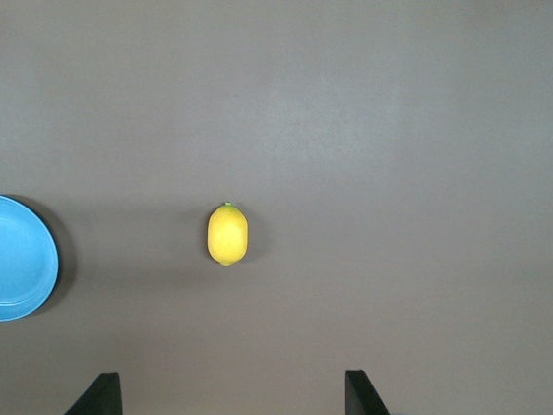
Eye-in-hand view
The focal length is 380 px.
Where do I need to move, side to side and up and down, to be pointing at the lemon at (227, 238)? Left 30 millimetres, up 15 millimetres.
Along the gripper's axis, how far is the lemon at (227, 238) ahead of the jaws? 376 millimetres.
